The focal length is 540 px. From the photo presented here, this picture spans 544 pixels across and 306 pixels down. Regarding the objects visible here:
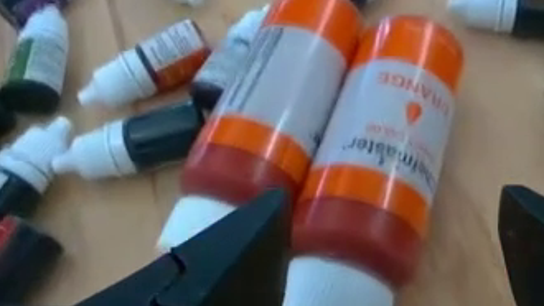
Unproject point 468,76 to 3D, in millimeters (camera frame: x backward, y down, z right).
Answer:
(-184, -28, 71)

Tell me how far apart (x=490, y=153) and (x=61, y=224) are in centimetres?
13.8

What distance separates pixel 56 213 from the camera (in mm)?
183

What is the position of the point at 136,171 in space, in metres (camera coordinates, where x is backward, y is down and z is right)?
(-0.179, 0.006, -0.042)

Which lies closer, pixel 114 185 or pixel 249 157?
pixel 249 157

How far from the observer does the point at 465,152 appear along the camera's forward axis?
167 mm

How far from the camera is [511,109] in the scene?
173mm

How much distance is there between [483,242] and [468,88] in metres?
0.059

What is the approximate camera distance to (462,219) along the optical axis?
0.155 metres

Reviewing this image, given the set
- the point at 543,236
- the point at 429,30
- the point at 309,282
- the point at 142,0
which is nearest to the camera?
the point at 543,236

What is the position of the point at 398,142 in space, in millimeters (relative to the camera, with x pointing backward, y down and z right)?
(-134, -3, 32)

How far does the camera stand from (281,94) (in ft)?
0.492

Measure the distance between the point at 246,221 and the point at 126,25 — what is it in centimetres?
16.7

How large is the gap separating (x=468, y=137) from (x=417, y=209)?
0.053 m

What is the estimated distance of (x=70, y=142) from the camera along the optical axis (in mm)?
189

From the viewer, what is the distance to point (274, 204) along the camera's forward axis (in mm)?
97

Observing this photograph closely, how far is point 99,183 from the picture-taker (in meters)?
0.187

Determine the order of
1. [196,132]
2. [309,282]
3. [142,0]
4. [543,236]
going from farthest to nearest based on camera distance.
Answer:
[142,0] > [196,132] > [309,282] > [543,236]

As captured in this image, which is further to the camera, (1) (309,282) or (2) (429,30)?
(2) (429,30)

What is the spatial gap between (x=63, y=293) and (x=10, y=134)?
70mm

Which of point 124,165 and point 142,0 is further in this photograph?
point 142,0

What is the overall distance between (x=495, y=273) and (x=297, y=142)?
0.218 feet

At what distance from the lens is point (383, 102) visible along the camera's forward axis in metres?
0.141
